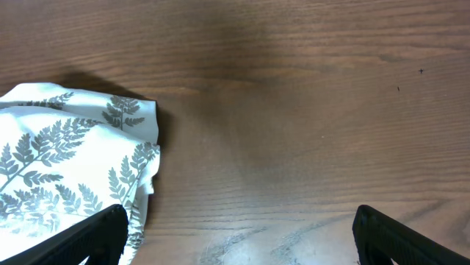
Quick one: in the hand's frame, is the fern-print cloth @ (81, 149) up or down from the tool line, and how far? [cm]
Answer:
Down: 3.4 centimetres.
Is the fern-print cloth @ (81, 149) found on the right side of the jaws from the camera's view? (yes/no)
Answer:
No.
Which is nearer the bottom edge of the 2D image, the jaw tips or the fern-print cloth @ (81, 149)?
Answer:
The jaw tips.
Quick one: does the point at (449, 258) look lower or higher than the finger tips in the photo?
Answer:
Lower.
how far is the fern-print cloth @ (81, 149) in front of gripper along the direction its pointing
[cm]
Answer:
Approx. 11.2 centimetres.
